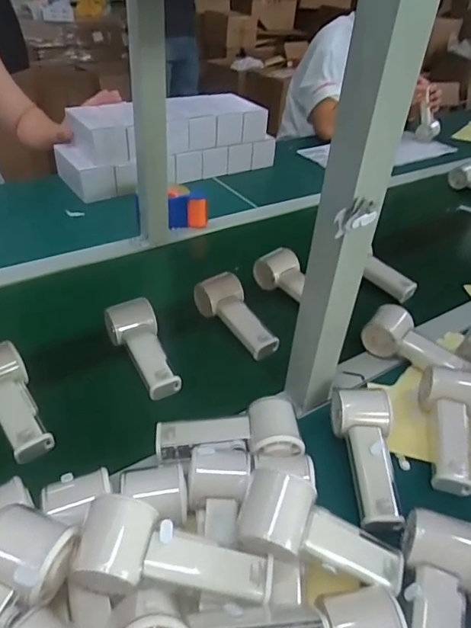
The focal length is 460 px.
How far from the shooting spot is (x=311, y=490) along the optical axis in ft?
1.267

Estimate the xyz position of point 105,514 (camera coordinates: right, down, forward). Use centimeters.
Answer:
(-10.1, 15.6, 35.7)

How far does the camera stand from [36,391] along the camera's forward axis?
75.0 cm

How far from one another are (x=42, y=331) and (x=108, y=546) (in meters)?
0.580

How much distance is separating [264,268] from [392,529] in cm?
42.2

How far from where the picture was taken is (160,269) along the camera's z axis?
0.914m

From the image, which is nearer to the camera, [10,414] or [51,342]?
[10,414]

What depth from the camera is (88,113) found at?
0.970 metres

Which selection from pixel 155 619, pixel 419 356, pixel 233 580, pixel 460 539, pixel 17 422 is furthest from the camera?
pixel 419 356

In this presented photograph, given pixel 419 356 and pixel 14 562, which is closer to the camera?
pixel 14 562

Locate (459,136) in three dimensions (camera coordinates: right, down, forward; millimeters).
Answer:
(741, -589, 1520)

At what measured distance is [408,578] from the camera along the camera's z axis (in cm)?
39.6

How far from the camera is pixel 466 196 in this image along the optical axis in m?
1.162

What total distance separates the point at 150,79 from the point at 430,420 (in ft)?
2.013

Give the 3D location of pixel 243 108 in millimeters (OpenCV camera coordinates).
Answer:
(19, -481, 1075)

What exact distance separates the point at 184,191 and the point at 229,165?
0.244 m

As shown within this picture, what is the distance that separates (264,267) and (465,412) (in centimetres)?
35.9

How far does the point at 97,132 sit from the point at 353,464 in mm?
777

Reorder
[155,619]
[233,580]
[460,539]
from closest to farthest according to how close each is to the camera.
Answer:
1. [155,619]
2. [233,580]
3. [460,539]

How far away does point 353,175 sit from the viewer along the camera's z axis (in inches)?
14.84

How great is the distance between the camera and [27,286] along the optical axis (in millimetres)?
809

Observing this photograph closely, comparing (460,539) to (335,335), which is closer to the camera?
(460,539)

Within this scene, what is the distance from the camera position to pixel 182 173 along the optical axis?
1045mm
